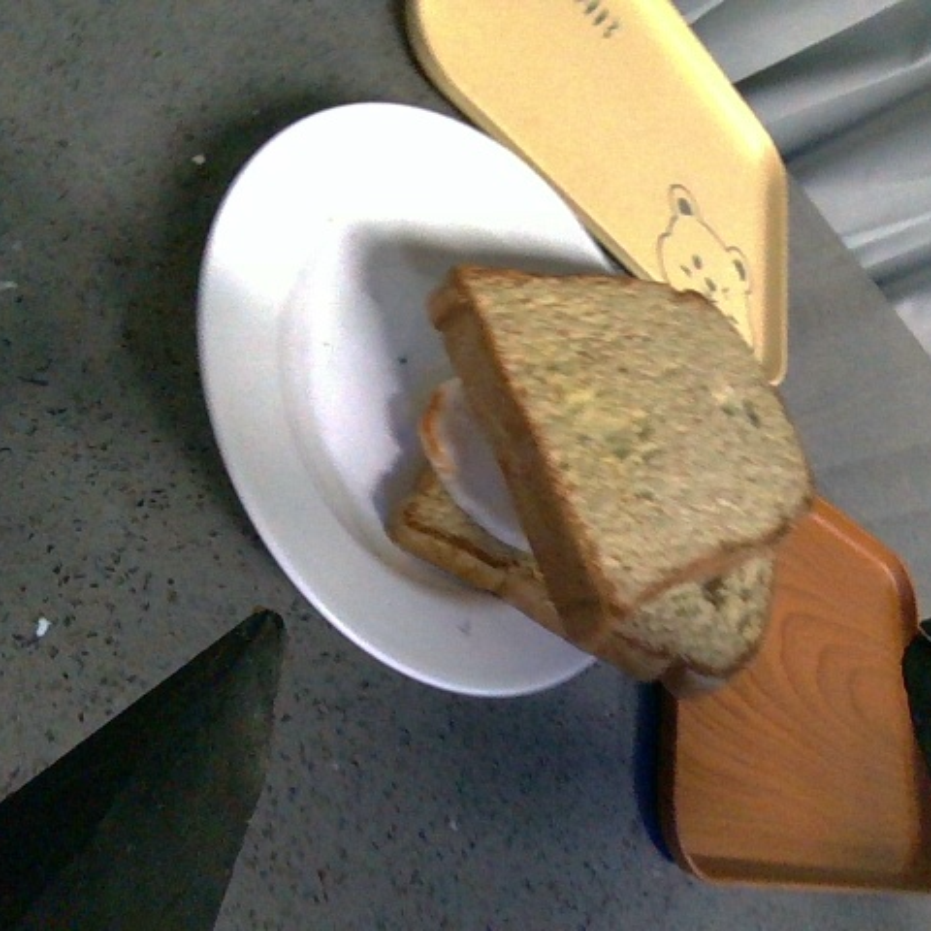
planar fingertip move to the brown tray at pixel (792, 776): 13.0 cm right / 26.1 cm down
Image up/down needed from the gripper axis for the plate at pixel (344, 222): up
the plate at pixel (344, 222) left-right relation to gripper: left
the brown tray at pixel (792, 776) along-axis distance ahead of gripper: 18.7 cm
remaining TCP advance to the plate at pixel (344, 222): 17.5 cm
